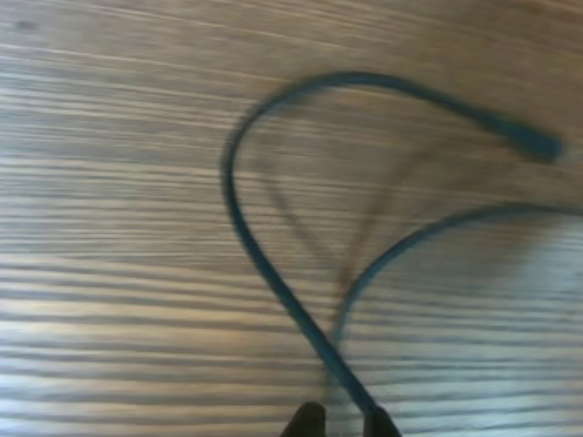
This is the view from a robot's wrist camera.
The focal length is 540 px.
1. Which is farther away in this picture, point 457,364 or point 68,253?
Point 457,364
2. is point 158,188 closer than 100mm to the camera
No
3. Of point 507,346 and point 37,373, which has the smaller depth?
Point 37,373
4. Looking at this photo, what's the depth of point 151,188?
~196mm
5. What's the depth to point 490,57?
~213mm
